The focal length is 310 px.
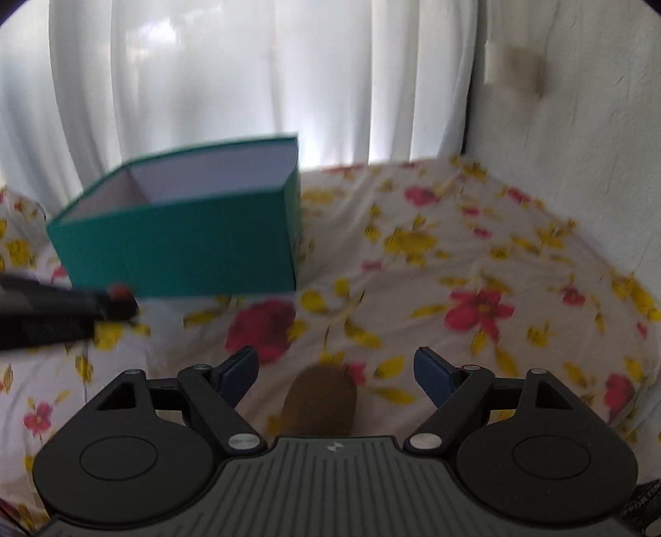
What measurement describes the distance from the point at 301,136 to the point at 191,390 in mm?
557

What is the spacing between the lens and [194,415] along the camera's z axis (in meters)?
0.068

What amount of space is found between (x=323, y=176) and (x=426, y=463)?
55.0 centimetres

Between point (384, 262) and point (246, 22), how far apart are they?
0.464 m

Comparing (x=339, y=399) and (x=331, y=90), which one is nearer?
(x=339, y=399)

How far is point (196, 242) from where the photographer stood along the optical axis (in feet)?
0.833

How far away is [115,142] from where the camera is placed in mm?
427

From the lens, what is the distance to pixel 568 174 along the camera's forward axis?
379 mm

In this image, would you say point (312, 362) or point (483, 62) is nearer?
point (312, 362)

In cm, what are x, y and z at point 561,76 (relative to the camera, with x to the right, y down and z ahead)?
(36.8, -32.9, 31.3)

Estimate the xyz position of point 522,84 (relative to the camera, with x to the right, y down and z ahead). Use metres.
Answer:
(0.315, -0.326, 0.369)

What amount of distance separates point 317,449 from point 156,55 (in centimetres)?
59.1

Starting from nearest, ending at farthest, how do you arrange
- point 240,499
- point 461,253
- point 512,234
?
point 240,499 < point 461,253 < point 512,234

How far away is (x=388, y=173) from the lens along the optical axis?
1.856ft

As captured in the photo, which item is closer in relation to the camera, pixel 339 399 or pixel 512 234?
pixel 339 399

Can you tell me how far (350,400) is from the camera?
0.175 metres

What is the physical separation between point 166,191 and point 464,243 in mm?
444

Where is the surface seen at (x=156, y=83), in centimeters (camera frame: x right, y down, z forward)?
(-31.0, -33.9, 38.7)

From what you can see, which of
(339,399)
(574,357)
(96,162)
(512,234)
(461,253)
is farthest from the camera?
(96,162)

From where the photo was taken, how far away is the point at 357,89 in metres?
0.492

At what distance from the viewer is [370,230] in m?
0.393

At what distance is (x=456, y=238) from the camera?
1.232ft

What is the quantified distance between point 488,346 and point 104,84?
67.8 centimetres
